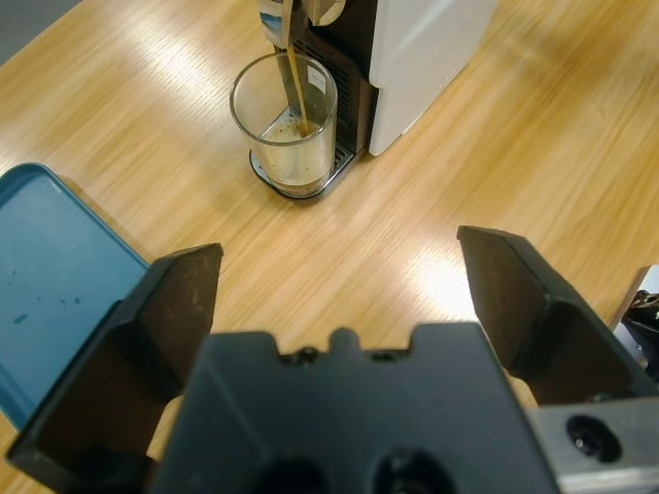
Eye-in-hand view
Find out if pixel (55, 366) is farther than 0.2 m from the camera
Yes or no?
Yes
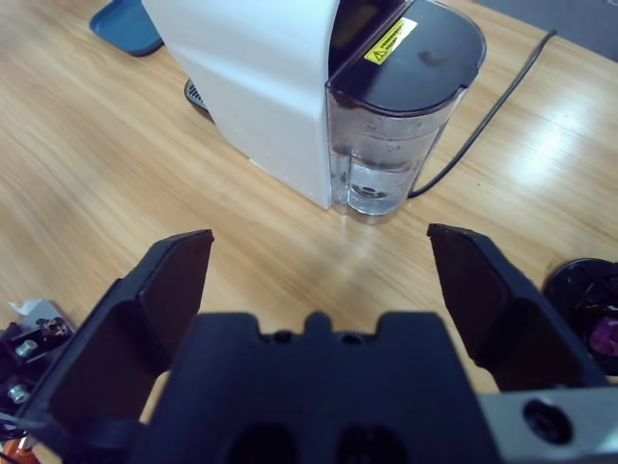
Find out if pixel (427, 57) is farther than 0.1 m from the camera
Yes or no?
Yes
